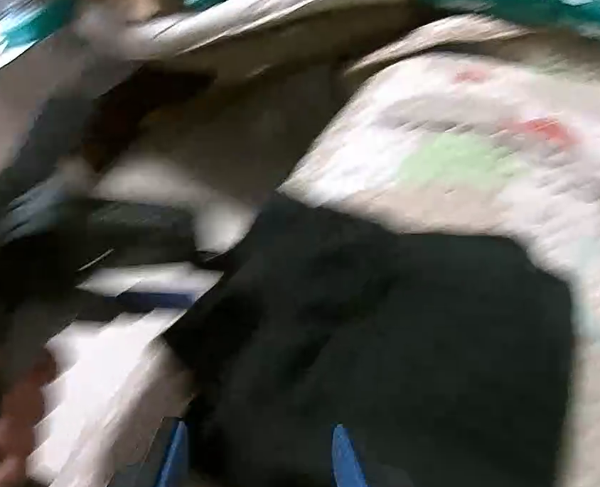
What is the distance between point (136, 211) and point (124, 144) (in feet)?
3.763

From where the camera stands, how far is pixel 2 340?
13.8cm

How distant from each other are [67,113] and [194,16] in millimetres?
563

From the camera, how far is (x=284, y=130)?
3.632 ft

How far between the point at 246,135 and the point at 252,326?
3.189 feet

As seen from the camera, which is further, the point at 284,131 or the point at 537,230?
the point at 284,131

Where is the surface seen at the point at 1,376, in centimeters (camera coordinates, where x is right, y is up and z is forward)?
(-11.5, -4.8, 13.4)

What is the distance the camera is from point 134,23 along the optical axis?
2.363 feet

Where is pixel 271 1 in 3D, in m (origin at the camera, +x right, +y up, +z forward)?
(-0.031, 0.345, 0.550)

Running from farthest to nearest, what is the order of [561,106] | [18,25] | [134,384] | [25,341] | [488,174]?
[18,25]
[561,106]
[488,174]
[134,384]
[25,341]

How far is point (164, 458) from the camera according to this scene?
8.5cm

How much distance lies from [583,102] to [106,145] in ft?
3.760

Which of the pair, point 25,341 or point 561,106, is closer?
point 25,341

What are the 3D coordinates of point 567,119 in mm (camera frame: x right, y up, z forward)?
(271, 136, 372)

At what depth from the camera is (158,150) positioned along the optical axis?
1.175 metres

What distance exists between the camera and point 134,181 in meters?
1.090

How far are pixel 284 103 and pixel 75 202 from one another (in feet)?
3.738

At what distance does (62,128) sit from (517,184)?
0.319 metres

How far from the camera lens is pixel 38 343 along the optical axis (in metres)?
0.150

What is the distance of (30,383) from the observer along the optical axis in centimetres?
14.6

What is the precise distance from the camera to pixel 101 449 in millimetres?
237

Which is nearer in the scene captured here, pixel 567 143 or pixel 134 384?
pixel 134 384

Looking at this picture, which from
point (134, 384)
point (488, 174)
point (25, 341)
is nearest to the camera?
point (25, 341)
